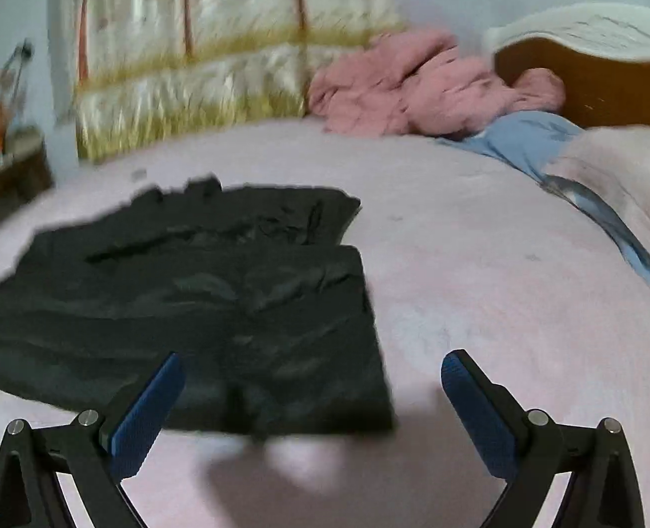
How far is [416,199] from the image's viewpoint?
44.9cm

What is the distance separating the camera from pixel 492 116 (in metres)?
0.654

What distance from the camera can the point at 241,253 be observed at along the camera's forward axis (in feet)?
0.838

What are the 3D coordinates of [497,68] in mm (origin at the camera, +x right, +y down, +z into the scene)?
(762, -848, 978)

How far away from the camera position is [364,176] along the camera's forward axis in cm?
55.0

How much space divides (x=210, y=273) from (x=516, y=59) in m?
1.334

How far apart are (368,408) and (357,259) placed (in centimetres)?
11.5

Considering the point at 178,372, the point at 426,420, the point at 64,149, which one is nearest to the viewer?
the point at 178,372

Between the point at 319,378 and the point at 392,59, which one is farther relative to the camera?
the point at 392,59

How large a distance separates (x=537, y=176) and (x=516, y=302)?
1.332 feet

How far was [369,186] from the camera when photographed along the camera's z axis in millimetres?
507

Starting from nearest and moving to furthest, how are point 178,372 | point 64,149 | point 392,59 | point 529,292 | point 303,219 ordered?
point 178,372 → point 529,292 → point 303,219 → point 392,59 → point 64,149

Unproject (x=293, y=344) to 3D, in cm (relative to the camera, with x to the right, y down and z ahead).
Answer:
(-1.9, 4.8, 17.8)

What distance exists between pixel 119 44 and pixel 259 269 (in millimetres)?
1432

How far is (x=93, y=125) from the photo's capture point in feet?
3.280

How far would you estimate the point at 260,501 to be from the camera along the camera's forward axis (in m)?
0.128

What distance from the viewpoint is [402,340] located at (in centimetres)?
22.8

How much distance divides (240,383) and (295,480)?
2.55 inches

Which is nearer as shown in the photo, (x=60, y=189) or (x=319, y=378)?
(x=319, y=378)

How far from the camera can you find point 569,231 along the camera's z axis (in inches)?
13.46

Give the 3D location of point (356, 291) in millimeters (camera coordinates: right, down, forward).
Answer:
(21, 19, 208)

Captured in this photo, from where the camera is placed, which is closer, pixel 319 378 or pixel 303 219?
pixel 319 378

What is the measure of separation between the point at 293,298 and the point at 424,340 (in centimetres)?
10.7
